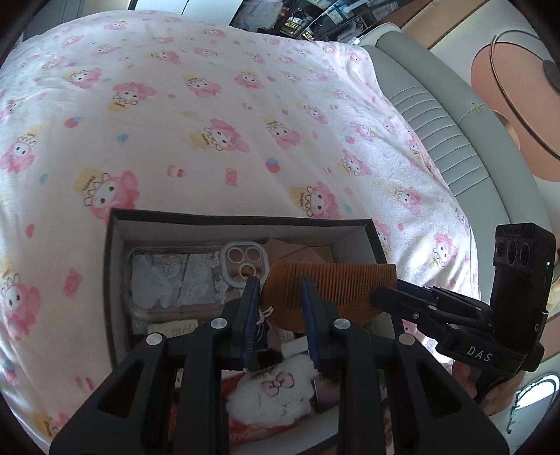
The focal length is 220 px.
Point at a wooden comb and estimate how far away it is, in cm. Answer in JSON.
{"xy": [333, 284], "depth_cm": 14.1}
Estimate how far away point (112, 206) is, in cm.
19.8
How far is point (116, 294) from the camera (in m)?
0.130
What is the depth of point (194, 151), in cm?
29.2
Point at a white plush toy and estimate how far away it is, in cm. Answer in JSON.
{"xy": [273, 392], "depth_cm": 15.3}
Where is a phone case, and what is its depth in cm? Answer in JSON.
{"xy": [242, 263], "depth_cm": 21.3}
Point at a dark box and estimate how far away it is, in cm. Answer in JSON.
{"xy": [116, 266], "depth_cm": 13.8}
